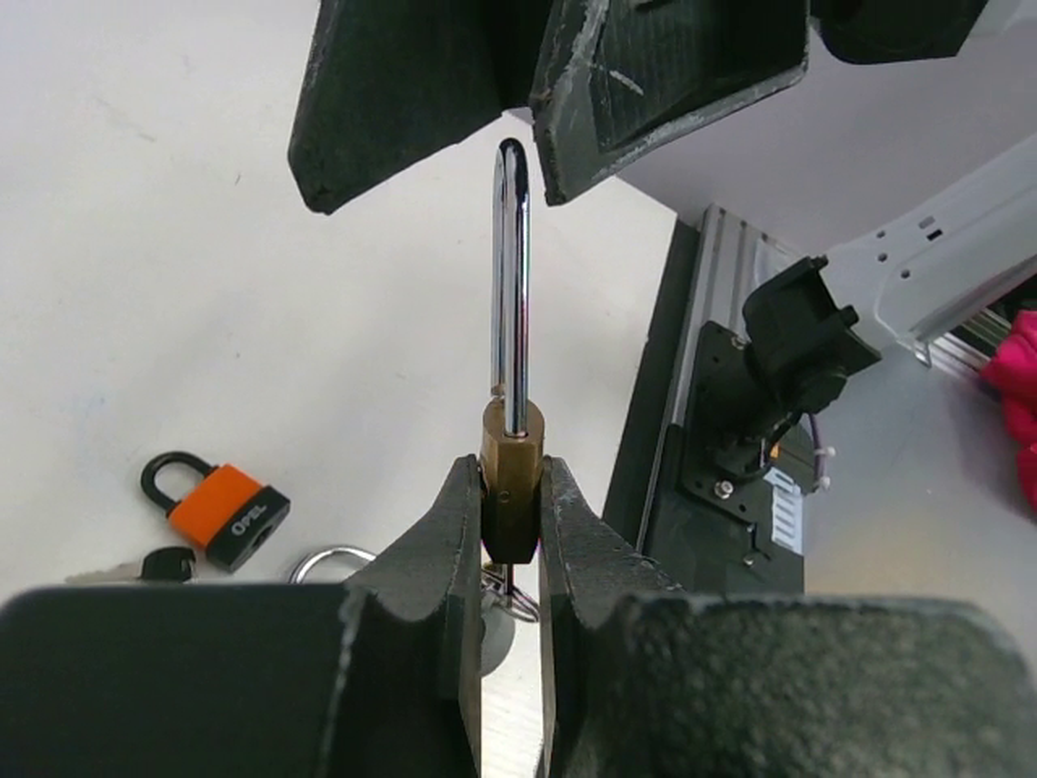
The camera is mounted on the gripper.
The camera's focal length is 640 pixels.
1. How broad is the orange padlock located at (x=229, y=503)? In inches, please. Reply in plain English.
About 1.6 in across.
2. Need the farther of the black-headed key and the small brass padlock located at (x=516, y=451) from the camera. Reply in plain English.
The black-headed key is further.
